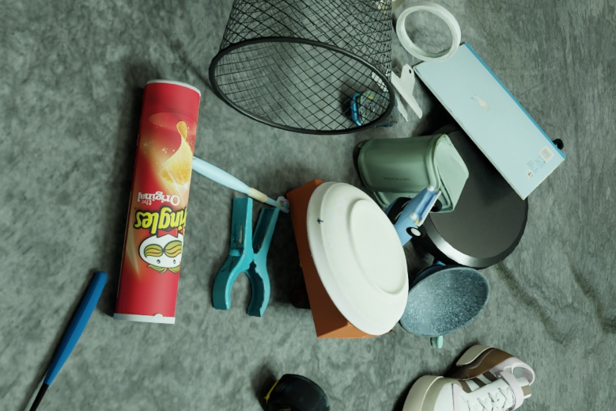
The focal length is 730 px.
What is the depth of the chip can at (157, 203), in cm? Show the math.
Edges: (174, 81), (143, 322)
Real size parallel to the image plane ≈ 21.9 cm
Size in pixels = √((174 − 143)² + (322 − 81)²) = 243 px
Depth = focal length × real size ÷ size in pixels = 730 × 21.9 ÷ 243 = 65.8 cm
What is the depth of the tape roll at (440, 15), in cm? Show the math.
Edges: (395, 31), (460, 31)
Real size parallel to the image plane ≈ 9.1 cm
Size in pixels = 460 − 395 = 65 px
Depth = focal length × real size ÷ size in pixels = 730 × 9.1 ÷ 65 = 102.2 cm
